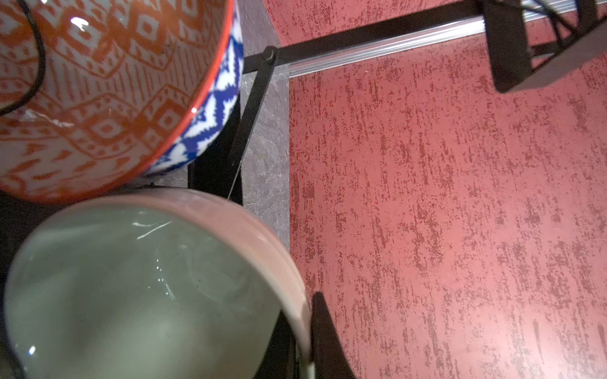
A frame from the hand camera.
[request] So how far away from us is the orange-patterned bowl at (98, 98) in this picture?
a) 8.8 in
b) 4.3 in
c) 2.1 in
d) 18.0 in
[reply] b
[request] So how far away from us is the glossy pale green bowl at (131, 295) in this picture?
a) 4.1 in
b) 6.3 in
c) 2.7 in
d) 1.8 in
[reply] a
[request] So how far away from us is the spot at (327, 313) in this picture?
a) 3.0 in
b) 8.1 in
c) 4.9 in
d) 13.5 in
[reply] a
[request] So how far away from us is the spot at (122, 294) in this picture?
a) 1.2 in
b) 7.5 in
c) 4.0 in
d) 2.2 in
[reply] c
